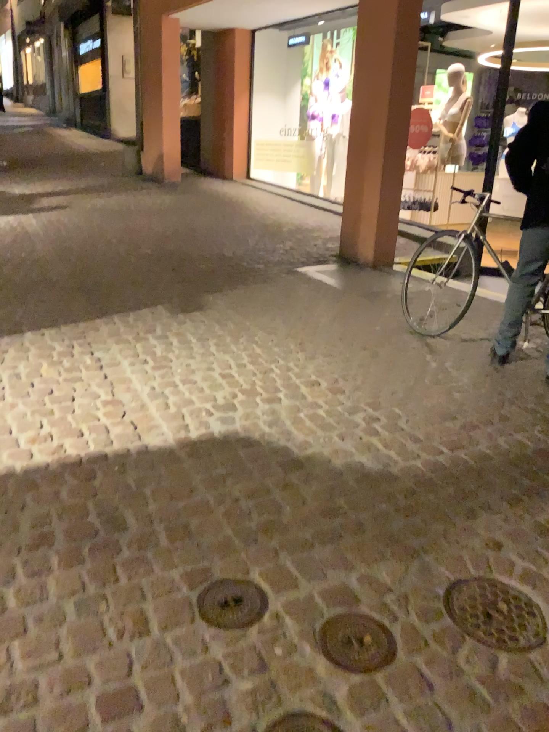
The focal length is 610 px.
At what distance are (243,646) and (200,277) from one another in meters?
3.63

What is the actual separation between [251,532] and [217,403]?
3.16 feet

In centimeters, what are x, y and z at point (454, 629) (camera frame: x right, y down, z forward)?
(51, 76, 170)

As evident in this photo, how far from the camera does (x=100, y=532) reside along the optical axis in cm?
198

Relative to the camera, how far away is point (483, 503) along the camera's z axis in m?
2.27

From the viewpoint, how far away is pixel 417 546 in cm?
202

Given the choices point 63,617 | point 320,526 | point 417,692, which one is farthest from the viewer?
point 320,526

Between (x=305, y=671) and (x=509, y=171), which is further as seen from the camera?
(x=509, y=171)

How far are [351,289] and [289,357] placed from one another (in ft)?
5.28

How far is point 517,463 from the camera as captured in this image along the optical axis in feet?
8.40

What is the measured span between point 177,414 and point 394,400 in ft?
3.54

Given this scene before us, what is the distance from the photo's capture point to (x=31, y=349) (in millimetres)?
3332

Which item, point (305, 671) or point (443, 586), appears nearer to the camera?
point (305, 671)

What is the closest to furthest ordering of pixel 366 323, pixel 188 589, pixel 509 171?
1. pixel 188 589
2. pixel 509 171
3. pixel 366 323

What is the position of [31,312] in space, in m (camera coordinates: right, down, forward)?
(-1.55, -0.30, 3.89)

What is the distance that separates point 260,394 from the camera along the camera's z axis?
301 cm

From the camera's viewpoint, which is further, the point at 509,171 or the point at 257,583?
the point at 509,171

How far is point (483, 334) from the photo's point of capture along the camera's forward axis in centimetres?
381

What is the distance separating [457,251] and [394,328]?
64cm

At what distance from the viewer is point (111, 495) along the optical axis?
217 centimetres

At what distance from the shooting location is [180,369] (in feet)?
10.6

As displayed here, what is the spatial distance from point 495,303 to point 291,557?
2.53m

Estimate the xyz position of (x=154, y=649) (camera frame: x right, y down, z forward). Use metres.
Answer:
(-0.31, 0.75, 1.56)
